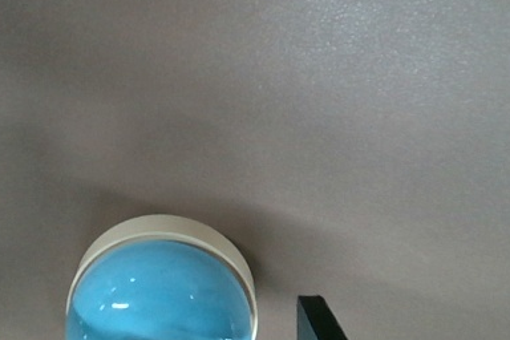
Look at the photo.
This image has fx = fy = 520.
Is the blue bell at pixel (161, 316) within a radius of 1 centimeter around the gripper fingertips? no
